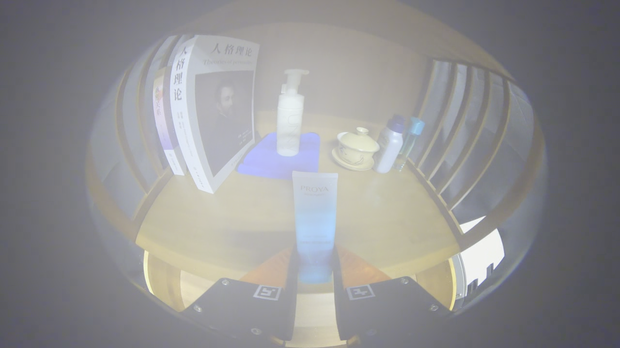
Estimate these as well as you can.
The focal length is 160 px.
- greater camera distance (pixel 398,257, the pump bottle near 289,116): The pump bottle near 289,116.
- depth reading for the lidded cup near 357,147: 10.0 inches.
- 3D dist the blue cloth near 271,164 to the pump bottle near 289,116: 3.7 inches.
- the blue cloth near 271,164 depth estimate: 9.7 inches.
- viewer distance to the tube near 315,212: 4.6 inches.
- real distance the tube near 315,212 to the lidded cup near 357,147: 7.1 inches.
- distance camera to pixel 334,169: 11.4 inches.
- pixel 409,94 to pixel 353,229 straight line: 14.6 inches.
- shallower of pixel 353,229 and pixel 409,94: Pixel 353,229.
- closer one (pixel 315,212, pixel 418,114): Pixel 315,212.
